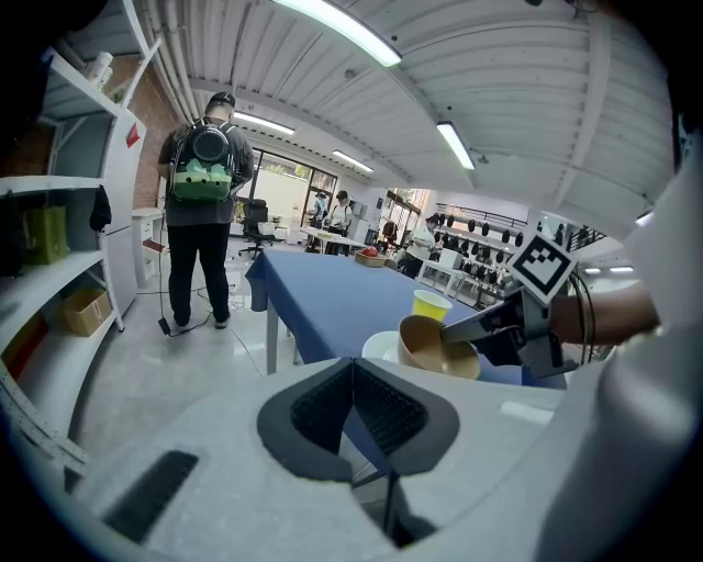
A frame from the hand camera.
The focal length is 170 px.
Operator: Could you check if the spot at 307,169 is closer to the camera than 7 metres? Answer yes or no.
Robot: yes
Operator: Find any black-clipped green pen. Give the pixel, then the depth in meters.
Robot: not found
Operator: Locate a bowl with one point.
Robot: 437,350
